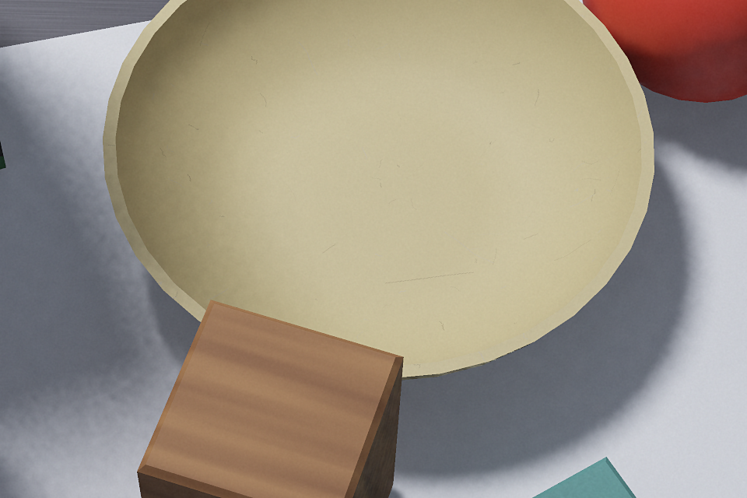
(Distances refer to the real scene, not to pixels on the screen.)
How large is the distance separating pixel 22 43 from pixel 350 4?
87 mm

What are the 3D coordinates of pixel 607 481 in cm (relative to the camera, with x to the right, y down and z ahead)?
(5.0, 4.9, 43.0)

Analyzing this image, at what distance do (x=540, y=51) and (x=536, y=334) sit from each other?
91mm

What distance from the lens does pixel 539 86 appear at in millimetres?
507

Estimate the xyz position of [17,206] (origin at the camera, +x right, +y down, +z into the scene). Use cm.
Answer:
(-8.8, -1.0, 49.8)

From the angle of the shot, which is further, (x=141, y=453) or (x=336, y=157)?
(x=336, y=157)

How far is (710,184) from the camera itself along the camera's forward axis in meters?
0.51

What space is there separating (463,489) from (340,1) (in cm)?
13.3

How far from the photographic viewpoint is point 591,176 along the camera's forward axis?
49.0 cm

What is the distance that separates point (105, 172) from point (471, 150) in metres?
0.10

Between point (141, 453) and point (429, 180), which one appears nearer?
point (141, 453)

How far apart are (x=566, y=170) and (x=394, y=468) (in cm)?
9.2

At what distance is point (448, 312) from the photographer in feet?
1.57

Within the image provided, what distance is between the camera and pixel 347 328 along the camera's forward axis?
1.560 ft

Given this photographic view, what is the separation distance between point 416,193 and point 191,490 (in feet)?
0.43

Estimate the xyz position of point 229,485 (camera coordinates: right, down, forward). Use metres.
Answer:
(-0.028, 0.046, 0.391)

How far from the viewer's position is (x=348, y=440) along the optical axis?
39.7cm

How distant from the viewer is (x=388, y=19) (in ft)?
1.70

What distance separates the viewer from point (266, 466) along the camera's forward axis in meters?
0.39

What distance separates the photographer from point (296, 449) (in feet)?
1.30

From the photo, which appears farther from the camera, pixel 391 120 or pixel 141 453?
pixel 391 120
